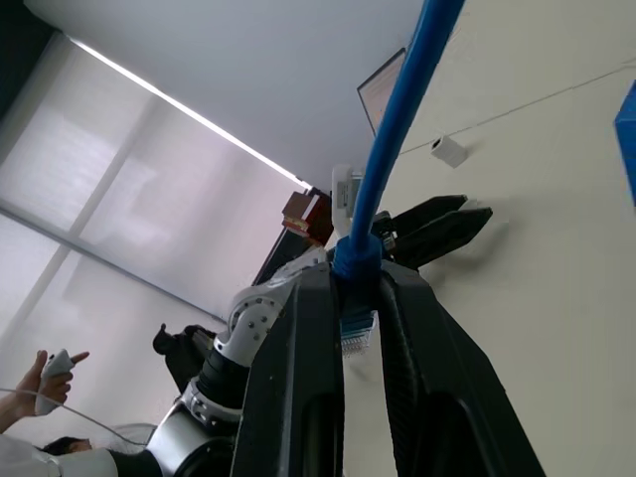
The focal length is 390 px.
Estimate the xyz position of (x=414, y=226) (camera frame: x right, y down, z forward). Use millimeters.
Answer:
(86, -11, 333)

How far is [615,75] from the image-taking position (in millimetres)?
294

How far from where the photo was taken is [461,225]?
319 millimetres

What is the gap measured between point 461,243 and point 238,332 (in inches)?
7.82

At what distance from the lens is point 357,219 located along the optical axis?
0.08 m

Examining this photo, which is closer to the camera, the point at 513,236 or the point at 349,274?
the point at 349,274

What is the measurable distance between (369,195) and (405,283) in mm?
20

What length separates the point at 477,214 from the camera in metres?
0.32

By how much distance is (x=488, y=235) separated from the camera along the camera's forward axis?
0.33 metres

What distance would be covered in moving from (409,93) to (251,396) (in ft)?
0.18

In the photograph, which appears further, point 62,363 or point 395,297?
point 62,363

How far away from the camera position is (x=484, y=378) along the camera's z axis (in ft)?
0.21

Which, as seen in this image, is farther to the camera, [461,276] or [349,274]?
[461,276]

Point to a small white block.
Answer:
(449, 151)

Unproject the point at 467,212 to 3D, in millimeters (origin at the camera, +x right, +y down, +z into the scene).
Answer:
(127, -22, 321)

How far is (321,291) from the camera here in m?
0.08

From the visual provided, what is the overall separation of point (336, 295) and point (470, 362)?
0.089 ft

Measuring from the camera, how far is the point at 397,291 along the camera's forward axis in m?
0.08
